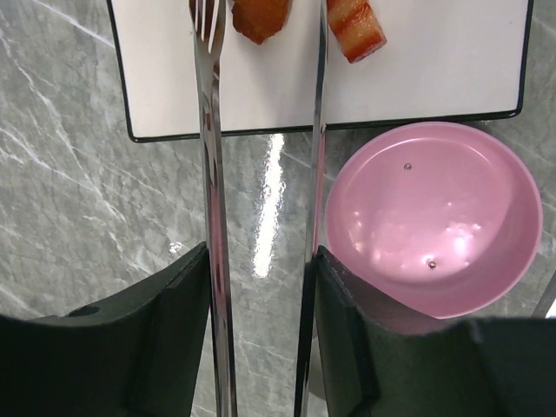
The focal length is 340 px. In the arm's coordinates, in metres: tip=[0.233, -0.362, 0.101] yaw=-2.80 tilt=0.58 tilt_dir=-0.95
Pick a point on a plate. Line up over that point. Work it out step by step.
Plate: pixel (450, 62)
Spot straight below the gripper: (292, 196)
Error right in the image: about 0.082 m
Error up in the image: about 0.081 m
Image right, in the arm's axes = (cos(yaw), sin(yaw)) = (cos(-2.80), sin(-2.80)) = (-0.942, -0.335)
Image up, in the arm's axes = (-sin(yaw), cos(yaw)) = (0.335, -0.942)
Move = error right * image right + error up * image up = 0.082 * (-0.942, -0.335) + 0.081 * (0.335, -0.942) = (-0.050, -0.104) m
Goal = tip + move = (0.233, -0.362) + (-0.050, -0.104) = (0.183, -0.466) m
Distance to move = sqrt((-0.050)^2 + (-0.104)^2) = 0.115 m
Lined up to begin with (within 0.02 m)? 0.115 >= 0.02, so no
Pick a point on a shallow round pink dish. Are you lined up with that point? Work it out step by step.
Shallow round pink dish: pixel (435, 208)
Spot straight below the gripper: (292, 196)
Error right in the image: about 0.090 m
Error up in the image: about 0.001 m
Image right, in the arm's axes = (cos(yaw), sin(yaw)) = (cos(-2.80), sin(-2.80)) = (-0.942, -0.335)
Image up, in the arm's axes = (-sin(yaw), cos(yaw)) = (0.335, -0.942)
Move = error right * image right + error up * image up = 0.090 * (-0.942, -0.335) + 0.001 * (0.335, -0.942) = (-0.084, -0.031) m
Goal = tip + move = (0.233, -0.362) + (-0.084, -0.031) = (0.149, -0.393) m
Distance to move = sqrt((-0.084)^2 + (-0.031)^2) = 0.090 m
Lined up (within 0.02 m)? 0.090 >= 0.02, so no
